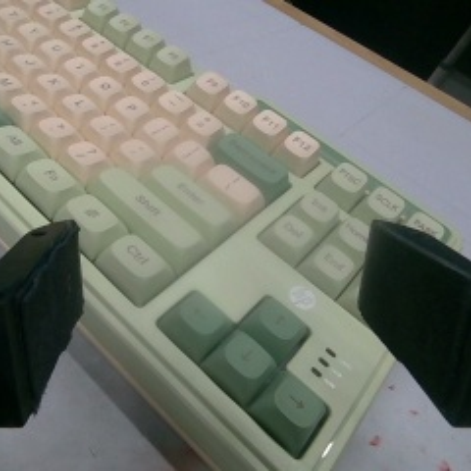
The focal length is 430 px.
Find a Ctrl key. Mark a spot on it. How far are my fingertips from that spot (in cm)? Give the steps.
Where the fingertips would meet: at (221, 260), depth: about 11.2 cm
Ctrl key: at (132, 265), depth: about 14.2 cm
Forward = object depth - fingertip depth = 14.2 - 11.2 = 3.0 cm
Right of the fingertips: about -2.7 cm
Down from the fingertips: about 0.4 cm
Straight-line distance = sqrt(forward^2 + right^2 + down^2) = sqrt(3.0^2 + (-2.7)^2 + 0.4^2) = 4.1 cm
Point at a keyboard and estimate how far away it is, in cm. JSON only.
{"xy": [67, 120], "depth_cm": 18.8}
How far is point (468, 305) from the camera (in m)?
0.070
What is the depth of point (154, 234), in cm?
15.3
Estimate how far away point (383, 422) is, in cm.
15.9
